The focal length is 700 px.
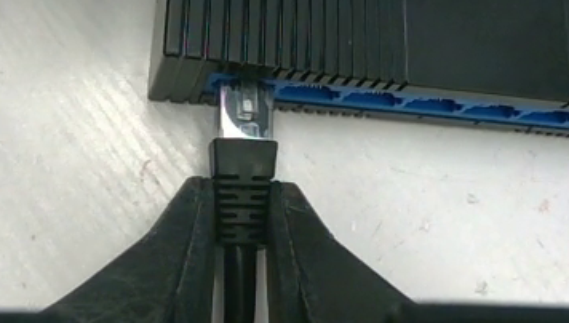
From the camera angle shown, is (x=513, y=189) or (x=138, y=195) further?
(x=513, y=189)

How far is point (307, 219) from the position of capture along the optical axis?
0.12 meters

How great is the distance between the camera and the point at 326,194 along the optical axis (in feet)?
0.53

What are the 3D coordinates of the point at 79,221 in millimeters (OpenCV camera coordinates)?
(-43, 13, 146)

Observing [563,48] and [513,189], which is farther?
[513,189]

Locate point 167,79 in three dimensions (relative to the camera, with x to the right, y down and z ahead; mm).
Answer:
(-24, -17, 141)

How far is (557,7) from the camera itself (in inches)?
6.06

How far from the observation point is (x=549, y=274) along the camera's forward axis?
0.17m

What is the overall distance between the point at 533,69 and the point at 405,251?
1.95 inches

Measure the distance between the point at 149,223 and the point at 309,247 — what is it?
0.06 meters

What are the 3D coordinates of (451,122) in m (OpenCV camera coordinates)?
(0.040, -0.010, 0.170)

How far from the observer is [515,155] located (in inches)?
6.91

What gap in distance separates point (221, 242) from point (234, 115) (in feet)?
0.08

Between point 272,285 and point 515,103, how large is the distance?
0.219ft

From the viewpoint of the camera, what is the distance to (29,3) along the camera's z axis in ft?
0.50

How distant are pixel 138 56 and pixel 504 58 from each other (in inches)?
3.17

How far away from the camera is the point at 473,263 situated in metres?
0.17

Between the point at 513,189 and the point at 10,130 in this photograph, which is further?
the point at 513,189

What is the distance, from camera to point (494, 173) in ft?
0.57

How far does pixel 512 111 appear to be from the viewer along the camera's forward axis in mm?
159

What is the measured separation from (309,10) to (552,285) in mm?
90
